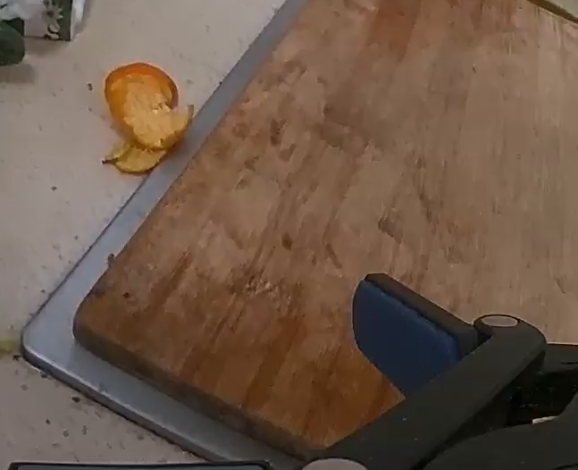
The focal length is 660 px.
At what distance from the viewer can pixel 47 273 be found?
24.5 centimetres

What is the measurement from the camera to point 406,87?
1.144 feet

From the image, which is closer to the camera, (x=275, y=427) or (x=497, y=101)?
(x=275, y=427)

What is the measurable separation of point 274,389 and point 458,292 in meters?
0.09

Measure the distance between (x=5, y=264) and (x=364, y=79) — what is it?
202mm

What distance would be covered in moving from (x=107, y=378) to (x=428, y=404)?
0.532 feet

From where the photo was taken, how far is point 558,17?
18.43 inches

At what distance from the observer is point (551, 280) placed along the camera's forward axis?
28.4 cm

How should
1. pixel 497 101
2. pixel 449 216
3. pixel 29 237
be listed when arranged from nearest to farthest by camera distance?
pixel 29 237 → pixel 449 216 → pixel 497 101

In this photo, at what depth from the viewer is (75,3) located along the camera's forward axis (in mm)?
324

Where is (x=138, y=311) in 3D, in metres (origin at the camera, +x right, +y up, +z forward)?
(-0.050, -0.026, 0.222)

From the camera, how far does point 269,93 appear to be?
0.32 m

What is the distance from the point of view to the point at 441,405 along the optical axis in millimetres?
77

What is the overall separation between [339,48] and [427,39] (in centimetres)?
6.6

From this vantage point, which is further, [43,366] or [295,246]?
[295,246]

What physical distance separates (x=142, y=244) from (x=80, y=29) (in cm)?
17.1

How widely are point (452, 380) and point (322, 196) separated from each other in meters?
0.20

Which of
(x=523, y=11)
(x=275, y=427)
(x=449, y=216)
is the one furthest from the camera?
(x=523, y=11)

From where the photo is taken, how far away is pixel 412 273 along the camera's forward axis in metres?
0.27

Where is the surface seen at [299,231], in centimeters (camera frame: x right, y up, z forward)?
(0.4, 0.1, 26.4)

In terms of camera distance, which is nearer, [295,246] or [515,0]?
[295,246]

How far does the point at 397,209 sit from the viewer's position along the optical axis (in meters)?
0.29

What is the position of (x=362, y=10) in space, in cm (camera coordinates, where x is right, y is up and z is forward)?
(4.8, 13.4, 39.1)
